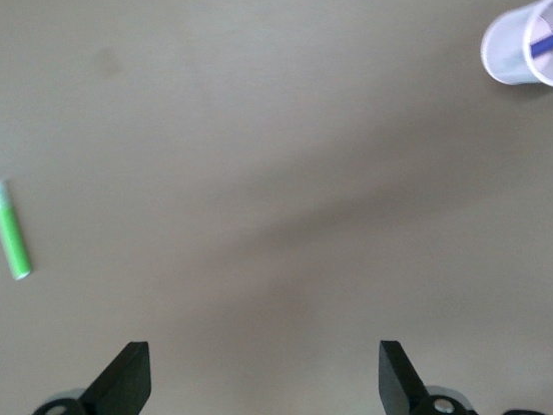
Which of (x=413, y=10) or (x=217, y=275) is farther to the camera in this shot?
(x=217, y=275)

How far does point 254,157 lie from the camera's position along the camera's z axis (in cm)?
48.5

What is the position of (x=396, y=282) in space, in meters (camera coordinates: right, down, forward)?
(0.163, 0.101, 0.523)

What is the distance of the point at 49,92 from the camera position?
474 millimetres

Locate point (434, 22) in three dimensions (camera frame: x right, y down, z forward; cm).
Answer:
(17.9, -20.9, 42.8)

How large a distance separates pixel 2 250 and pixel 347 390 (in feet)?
1.736

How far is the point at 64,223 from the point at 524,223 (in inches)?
23.83

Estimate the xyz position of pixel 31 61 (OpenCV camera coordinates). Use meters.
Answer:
(-0.290, -0.173, 0.463)

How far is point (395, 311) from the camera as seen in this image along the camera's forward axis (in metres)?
0.536

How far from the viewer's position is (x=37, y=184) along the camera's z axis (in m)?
0.511

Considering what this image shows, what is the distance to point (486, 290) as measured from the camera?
51.9 centimetres

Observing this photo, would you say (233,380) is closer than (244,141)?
No

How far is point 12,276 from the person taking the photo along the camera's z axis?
55.4 centimetres

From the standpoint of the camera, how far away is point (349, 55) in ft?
1.454

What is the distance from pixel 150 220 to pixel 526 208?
487mm

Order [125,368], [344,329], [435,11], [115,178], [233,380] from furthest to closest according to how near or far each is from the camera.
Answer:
1. [233,380]
2. [344,329]
3. [115,178]
4. [435,11]
5. [125,368]

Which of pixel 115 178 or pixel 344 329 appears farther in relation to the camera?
pixel 344 329

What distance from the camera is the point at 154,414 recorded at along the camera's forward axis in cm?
61.2

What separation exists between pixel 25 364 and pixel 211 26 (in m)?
0.561

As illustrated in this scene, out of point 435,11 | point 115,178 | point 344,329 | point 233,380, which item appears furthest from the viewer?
point 233,380

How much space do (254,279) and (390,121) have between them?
27.0cm

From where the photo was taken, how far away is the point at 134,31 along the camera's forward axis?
1.467ft

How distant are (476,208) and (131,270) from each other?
1.529ft
